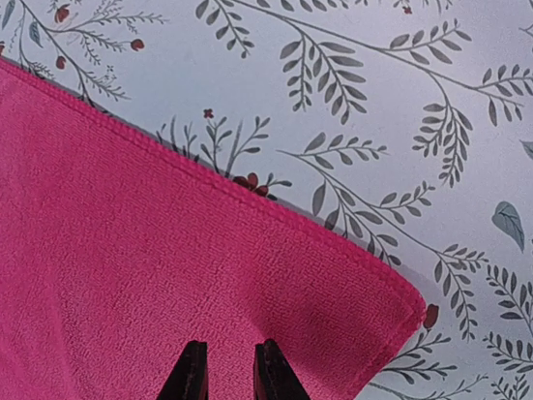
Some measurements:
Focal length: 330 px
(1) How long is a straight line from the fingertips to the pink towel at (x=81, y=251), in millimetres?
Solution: 78 millimetres
